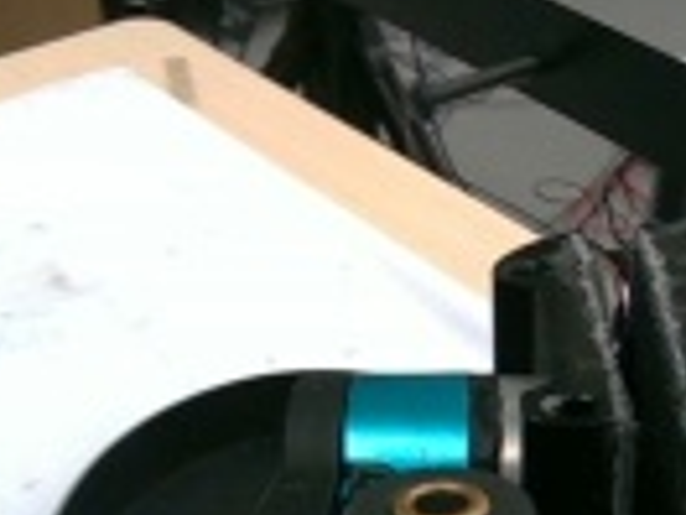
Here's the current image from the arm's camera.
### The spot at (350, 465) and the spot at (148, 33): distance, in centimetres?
Around 69.8 centimeters.

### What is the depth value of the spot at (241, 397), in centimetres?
Around 40.5 centimeters.

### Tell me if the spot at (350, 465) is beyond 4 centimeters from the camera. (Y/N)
Y.

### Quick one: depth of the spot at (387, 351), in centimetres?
Around 46.2 centimeters.

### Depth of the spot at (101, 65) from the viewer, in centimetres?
Around 72.0 centimeters.

